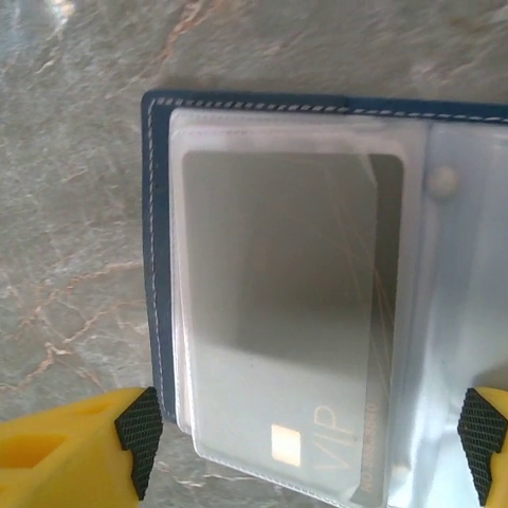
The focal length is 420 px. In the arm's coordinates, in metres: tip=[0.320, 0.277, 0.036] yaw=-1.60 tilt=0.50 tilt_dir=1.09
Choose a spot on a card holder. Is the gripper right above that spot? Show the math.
Card holder: at (155, 265)
Spot straight below the gripper: (332, 379)
Error right in the image ~ -0.060 m
Error up in the image ~ 0.021 m
Image right, in the arm's axes = (cos(yaw), sin(yaw)) = (cos(-1.60), sin(-1.60)) = (-0.029, -1.000)
Image up, in the arm's axes = (-sin(yaw), cos(yaw)) = (1.000, -0.029)
Move = error right * image right + error up * image up = -0.060 * (-0.029, -1.000) + 0.021 * (1.000, -0.029) = (0.023, 0.059) m
New position = tip + move = (0.320, 0.277) + (0.023, 0.059) = (0.343, 0.336) m
Length of the move = sqrt(0.023**2 + 0.059**2) = 0.063 m
Lined up (within 0.02 m)? 0.063 >= 0.02, so no
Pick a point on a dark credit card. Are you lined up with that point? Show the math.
Dark credit card: at (284, 275)
Spot straight below the gripper: (332, 379)
Error right in the image ~ -0.013 m
Error up in the image ~ 0.026 m
Image right, in the arm's axes = (cos(yaw), sin(yaw)) = (cos(-1.60), sin(-1.60)) = (-0.029, -1.000)
Image up, in the arm's axes = (-sin(yaw), cos(yaw)) = (1.000, -0.029)
Move = error right * image right + error up * image up = -0.013 * (-0.029, -1.000) + 0.026 * (1.000, -0.029) = (0.026, 0.012) m
New position = tip + move = (0.320, 0.277) + (0.026, 0.012) = (0.346, 0.289) m
Length of the move = sqrt(0.026**2 + 0.012**2) = 0.029 m
Lined up (within 0.02 m)? 0.029 >= 0.02, so no
